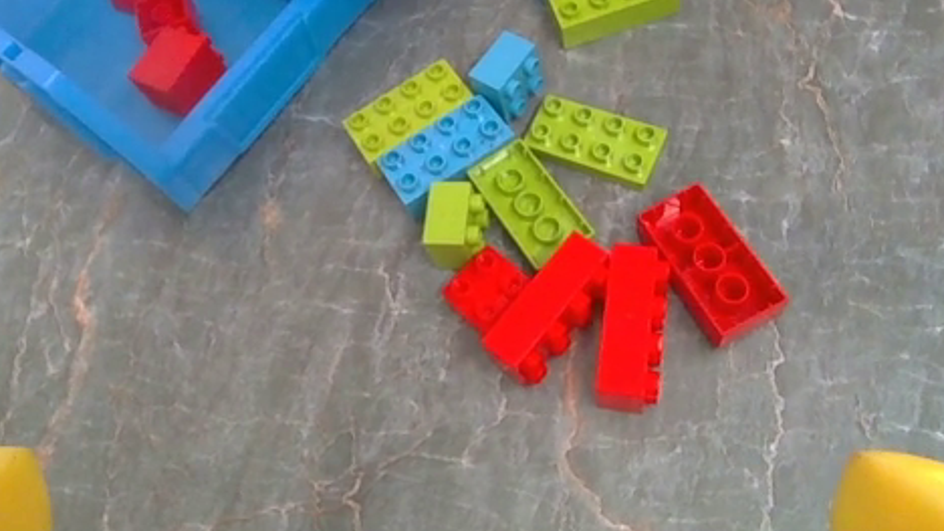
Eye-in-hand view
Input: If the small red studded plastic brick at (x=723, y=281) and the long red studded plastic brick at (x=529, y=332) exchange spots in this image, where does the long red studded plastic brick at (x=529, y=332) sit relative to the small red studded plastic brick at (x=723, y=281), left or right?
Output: Right
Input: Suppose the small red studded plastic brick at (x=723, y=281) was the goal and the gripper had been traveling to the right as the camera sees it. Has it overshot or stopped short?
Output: Stopped short
